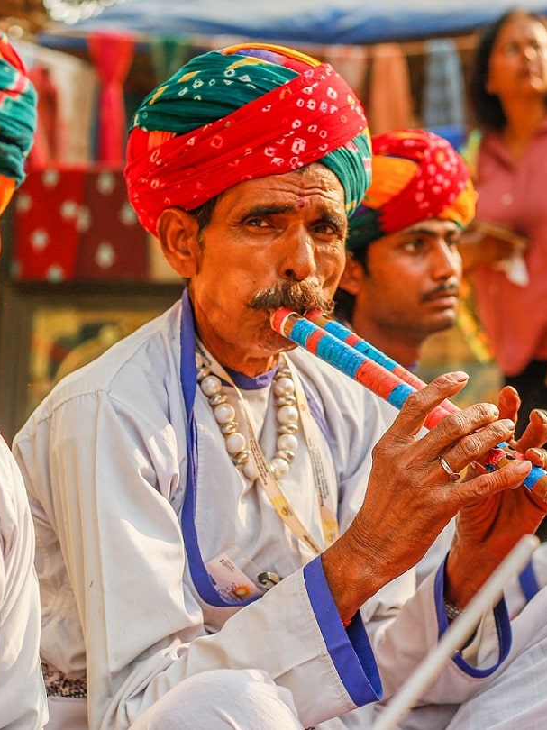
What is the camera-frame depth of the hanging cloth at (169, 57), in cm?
810.2
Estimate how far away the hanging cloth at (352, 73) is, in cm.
823.4
